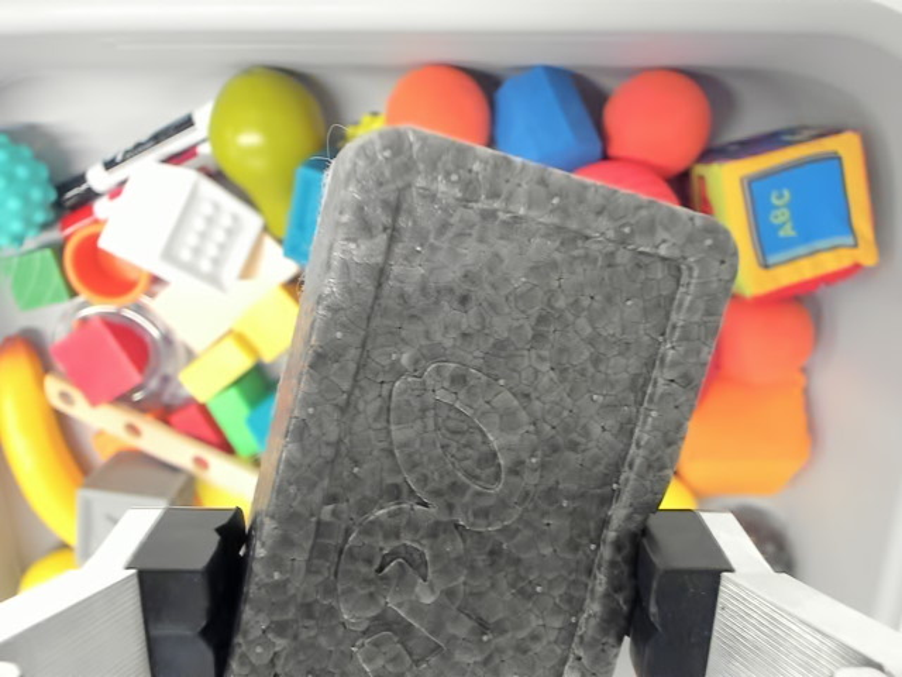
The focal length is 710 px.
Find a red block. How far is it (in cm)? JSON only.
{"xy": [102, 356], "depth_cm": 45.2}
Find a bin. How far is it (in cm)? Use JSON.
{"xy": [95, 71], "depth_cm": 43.5}
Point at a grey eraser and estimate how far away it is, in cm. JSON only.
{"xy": [509, 323], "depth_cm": 9.9}
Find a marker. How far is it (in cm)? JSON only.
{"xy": [186, 133], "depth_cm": 43.5}
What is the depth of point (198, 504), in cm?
49.8
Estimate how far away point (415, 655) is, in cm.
10.8
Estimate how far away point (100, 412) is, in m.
0.47
